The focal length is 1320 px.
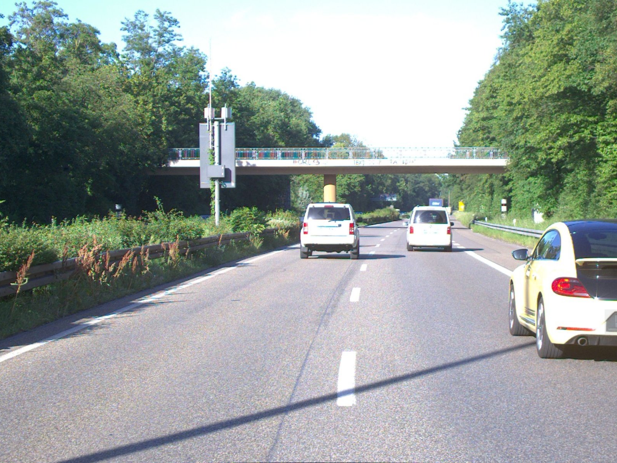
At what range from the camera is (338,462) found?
318 inches

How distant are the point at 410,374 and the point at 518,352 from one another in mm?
2460

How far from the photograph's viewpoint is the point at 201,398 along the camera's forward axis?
10692mm

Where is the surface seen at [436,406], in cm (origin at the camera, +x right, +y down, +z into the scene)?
(101, 137, 1044)

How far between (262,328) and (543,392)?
606 cm

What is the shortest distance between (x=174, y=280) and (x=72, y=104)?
50.0 m

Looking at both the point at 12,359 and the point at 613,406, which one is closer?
the point at 613,406

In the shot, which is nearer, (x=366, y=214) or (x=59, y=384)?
(x=59, y=384)

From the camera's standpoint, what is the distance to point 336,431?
9.18m

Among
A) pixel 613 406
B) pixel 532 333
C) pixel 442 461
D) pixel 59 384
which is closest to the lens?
pixel 442 461

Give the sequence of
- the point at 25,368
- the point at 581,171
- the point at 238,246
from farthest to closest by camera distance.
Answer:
the point at 581,171, the point at 238,246, the point at 25,368

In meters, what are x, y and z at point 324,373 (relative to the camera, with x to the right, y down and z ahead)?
(0.15, 1.33, 12.43)

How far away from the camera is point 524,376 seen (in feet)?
40.5

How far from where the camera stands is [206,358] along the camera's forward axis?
13.4 m

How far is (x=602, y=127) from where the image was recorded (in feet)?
186

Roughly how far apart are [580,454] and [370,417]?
1.85m

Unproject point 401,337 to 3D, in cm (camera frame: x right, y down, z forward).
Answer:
(113, 127, 1599)

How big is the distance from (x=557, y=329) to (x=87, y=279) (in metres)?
8.46

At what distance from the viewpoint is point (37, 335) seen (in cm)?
1541

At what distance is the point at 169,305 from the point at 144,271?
3913mm

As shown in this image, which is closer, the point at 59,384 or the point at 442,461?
the point at 442,461

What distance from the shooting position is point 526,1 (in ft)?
218

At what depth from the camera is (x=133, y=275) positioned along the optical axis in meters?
23.6
